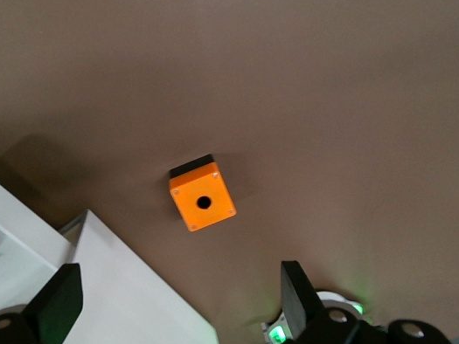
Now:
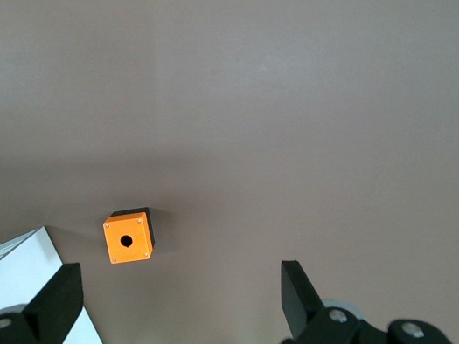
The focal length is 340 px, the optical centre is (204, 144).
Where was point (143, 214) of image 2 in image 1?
[214, 165]
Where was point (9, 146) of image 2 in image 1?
[9, 124]
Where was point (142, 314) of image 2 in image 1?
[227, 267]
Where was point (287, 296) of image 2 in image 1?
on the gripper
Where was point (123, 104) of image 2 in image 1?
[150, 27]
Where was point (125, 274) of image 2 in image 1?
[200, 233]
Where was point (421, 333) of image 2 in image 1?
on the gripper
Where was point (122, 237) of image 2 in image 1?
[199, 200]
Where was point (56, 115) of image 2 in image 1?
[60, 66]
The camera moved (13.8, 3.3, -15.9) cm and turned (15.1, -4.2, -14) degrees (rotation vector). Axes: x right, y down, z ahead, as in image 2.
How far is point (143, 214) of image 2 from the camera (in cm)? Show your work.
Same point in image 1: (214, 165)
Lens distortion: small
Corrected for the turn = (214, 165) rotated by (-15.1, 4.2, 14) degrees = (223, 263)
Parallax in x = 223 - 143 = 80 px
Pixels from centre = 223 - 204 = 19 px
Depth = (focal length · move right - pixels from centre · move ahead) / parallax = (340 · 13.8 - 19 · (-15.9)) / 80 = (4692 - (-302.1)) / 80 = 4994.1 / 80 = 62.4 cm
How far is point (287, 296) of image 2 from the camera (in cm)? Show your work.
Same point in image 1: it moves with the camera, so can't triangulate
Depth by eye ≈ 14.0 cm
